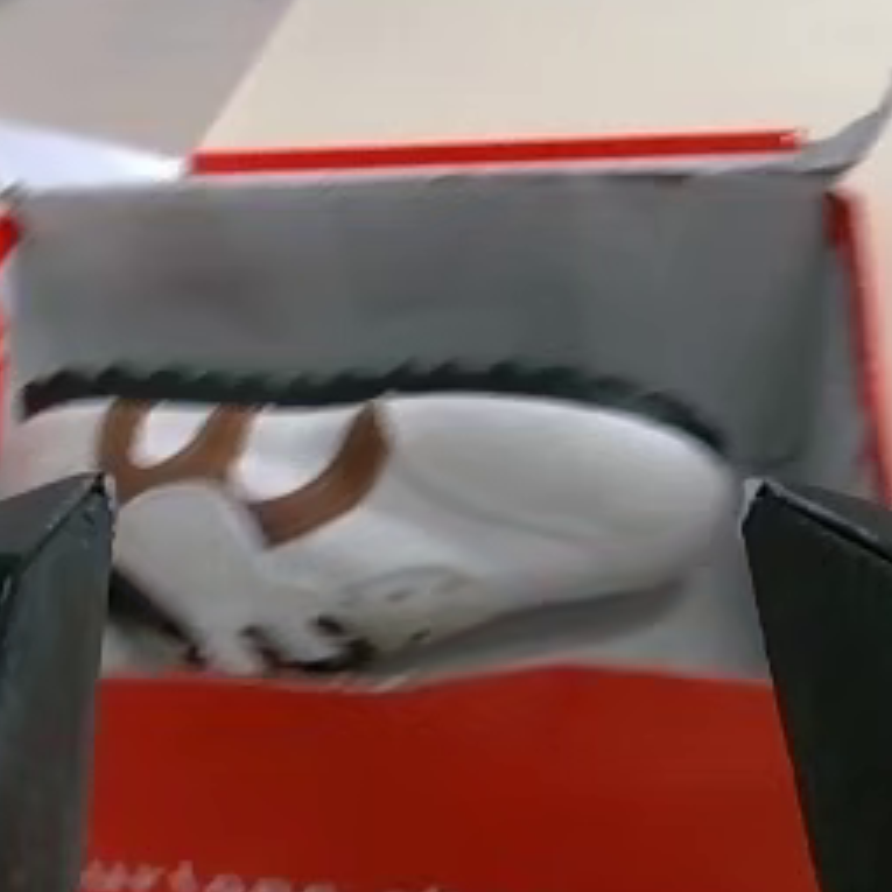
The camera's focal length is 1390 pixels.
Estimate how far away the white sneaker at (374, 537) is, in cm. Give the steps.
True size ≈ 5.5 cm
Edge pixels: (372, 402), (377, 657)
Apparent size = √((377 − 372)² + (657 − 402)²) = 255 px
Depth = focal length × true size ÷ apparent size = 1390 × 5.5 ÷ 255 = 30.0 cm
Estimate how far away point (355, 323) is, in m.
0.341
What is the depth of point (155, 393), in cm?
30.9
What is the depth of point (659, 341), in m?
0.324
